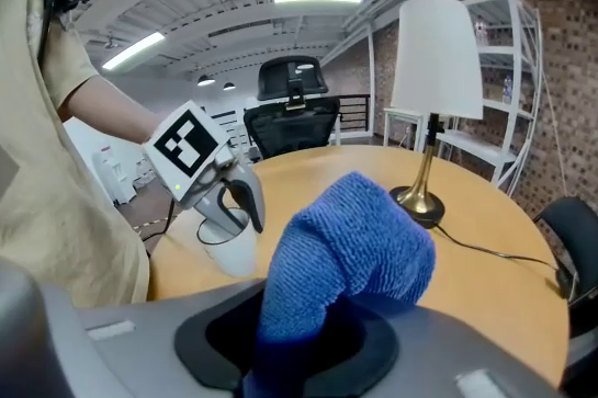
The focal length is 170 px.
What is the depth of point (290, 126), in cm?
85.6
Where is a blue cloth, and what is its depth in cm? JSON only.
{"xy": [351, 245], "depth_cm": 6.9}
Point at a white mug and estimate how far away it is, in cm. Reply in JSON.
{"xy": [232, 252], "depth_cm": 21.7}
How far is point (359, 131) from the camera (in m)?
3.507
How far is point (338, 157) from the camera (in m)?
0.632
